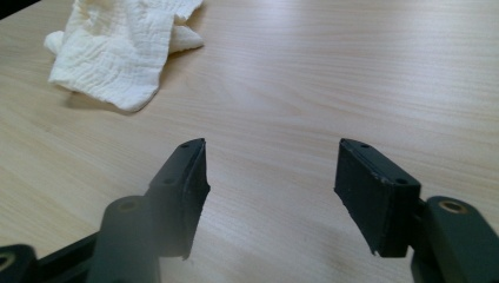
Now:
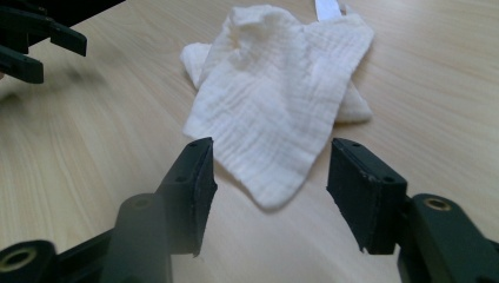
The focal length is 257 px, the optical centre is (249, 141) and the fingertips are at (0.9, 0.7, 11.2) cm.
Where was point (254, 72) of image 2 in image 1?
[109, 34]
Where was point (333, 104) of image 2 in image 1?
[166, 32]
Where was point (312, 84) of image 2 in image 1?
[147, 22]
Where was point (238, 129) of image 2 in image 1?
[99, 70]
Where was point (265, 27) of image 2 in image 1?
out of view
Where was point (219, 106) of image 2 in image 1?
[79, 58]
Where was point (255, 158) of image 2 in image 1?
[118, 86]
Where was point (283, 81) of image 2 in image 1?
[129, 31]
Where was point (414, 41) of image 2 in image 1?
out of view
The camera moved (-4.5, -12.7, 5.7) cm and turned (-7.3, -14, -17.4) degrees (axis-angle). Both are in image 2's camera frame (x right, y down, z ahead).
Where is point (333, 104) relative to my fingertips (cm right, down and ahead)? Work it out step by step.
In image 1: (166, 32)
Lens distortion: small
With the camera's turn undone = (166, 32) rotated by (7.3, 14, 17.4) degrees = (269, -16)
Shift in y = -16 − 104 = -120 px
Pixels from centre = -16 − 141 = -157 px
Depth = (focal length × move down − pixels from centre × move ahead) / shift = (257 × (-12.7) − (-157) × 5.7) / (-120) = (-3263.9 − (-894.9)) / (-120) = -2369 / (-120) = 19.7 cm
Right of the camera = (x − centre x) × depth / focal length = (333 − 249) × 19.7 / 257 = 6.4 cm
Down from the camera = (y − centre y) × depth / focal length = (104 − 141) × 19.7 / 257 = -2.8 cm
From the fingertips = (right, down, depth) − fingertips = (6.4, -2.8, 19.7) − (0.9, 0.7, 11.2) = (5.5, -3.5, 8.5) cm
If I closed now, would that point be between the fingertips? no
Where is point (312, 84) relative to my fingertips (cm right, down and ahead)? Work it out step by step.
In image 1: (147, 22)
Lens distortion: small
With the camera's turn undone = (147, 22) rotated by (7.3, 14, 17.4) degrees = (254, -30)
Shift in y = -30 − 84 = -114 px
Pixels from centre = -30 − 141 = -171 px
Depth = (focal length × move down − pixels from centre × move ahead) / shift = (257 × (-12.7) − (-171) × 5.7) / (-114) = (-3263.9 − (-974.7)) / (-114) = -2289.2 / (-114) = 20.1 cm
Right of the camera = (x − centre x) × depth / focal length = (312 − 249) × 20.1 / 257 = 4.9 cm
Down from the camera = (y − centre y) × depth / focal length = (84 − 141) × 20.1 / 257 = -4.5 cm
From the fingertips = (right, down, depth) − fingertips = (4.9, -4.5, 20.1) − (0.9, 0.7, 11.2) = (4.0, -5.2, 8.9) cm
If I closed now, would that point be between the fingertips? no
